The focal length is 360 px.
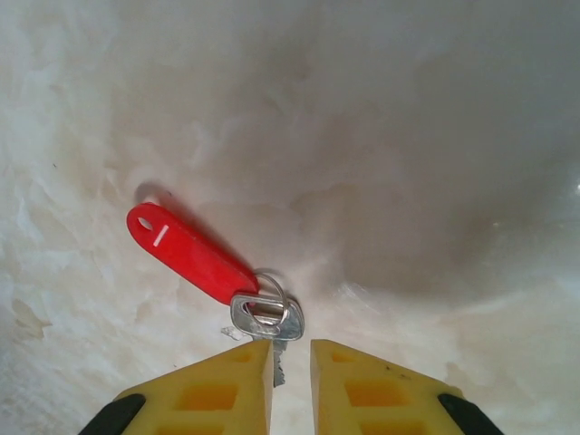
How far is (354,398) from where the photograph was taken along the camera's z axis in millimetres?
72

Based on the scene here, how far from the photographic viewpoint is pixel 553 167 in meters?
0.07

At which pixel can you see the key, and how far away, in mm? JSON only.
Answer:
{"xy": [265, 317], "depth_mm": 120}

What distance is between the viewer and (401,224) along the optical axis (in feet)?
0.27

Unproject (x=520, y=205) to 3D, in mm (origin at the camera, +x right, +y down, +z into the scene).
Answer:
(46, -3, 71)

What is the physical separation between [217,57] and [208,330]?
0.333 feet

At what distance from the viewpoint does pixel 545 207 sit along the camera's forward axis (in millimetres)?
69

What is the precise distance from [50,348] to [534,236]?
0.27 metres

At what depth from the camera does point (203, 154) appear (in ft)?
0.31

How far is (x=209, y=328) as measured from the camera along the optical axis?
13.9cm

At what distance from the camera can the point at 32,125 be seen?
11.7 centimetres

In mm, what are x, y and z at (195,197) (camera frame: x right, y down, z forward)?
(-28, -7, 104)

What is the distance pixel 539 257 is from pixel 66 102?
13.0 cm

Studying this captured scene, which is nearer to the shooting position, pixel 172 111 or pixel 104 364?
pixel 172 111

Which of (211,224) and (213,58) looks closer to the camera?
(213,58)

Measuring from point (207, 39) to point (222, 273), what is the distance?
66 mm

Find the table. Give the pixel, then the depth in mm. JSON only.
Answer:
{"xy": [435, 136], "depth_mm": 70}

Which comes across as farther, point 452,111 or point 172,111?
point 172,111

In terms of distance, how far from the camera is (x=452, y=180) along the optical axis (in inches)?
2.89
